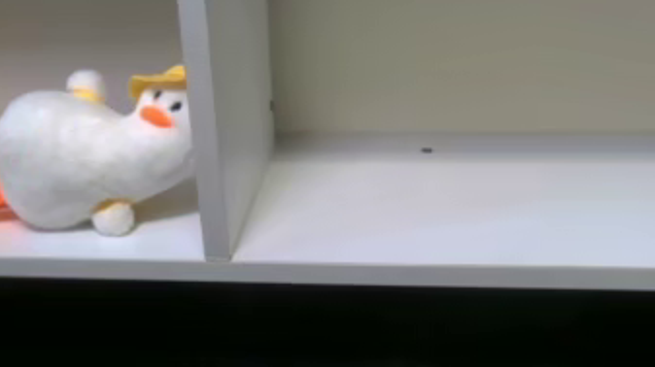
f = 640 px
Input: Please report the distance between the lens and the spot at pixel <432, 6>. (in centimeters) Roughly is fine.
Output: 46
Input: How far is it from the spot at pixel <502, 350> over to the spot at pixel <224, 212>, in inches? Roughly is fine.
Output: 8
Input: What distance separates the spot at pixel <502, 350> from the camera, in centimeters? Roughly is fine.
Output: 39
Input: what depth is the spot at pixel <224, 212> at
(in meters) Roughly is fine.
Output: 0.31
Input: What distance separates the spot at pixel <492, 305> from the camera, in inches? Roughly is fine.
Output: 17
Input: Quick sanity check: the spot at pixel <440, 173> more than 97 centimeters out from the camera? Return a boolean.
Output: False
